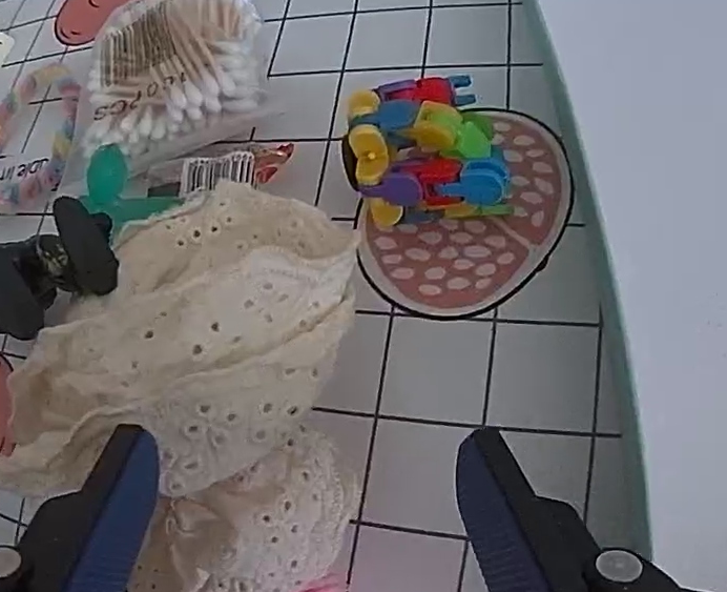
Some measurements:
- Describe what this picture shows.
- A gripper is over a white surface with a black grid, where there is some crumpled fabric, a pack of cotton swabs, a cluster of colourful plastic pieces and a few other small items.
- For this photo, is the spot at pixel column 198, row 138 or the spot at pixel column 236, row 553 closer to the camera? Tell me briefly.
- The spot at pixel column 236, row 553 is the nearer one.
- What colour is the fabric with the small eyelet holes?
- The eyelet fabric is cream.
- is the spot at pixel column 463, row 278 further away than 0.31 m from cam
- No
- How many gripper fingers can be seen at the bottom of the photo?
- Two gripper fingers.
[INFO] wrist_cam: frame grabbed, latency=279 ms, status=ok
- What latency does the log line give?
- 279 ms
